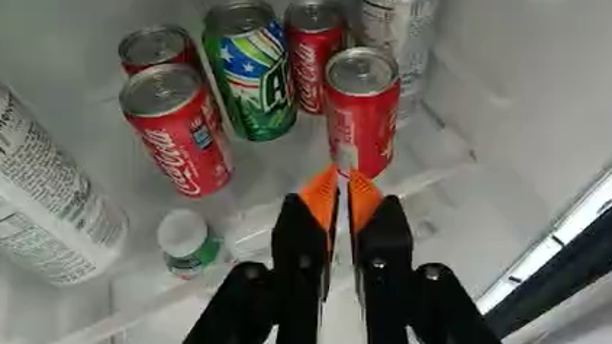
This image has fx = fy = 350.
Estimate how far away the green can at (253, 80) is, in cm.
29.8
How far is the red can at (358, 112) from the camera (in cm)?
26.1
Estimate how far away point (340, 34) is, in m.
0.30
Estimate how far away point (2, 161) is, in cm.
16.8
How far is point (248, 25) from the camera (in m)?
0.26
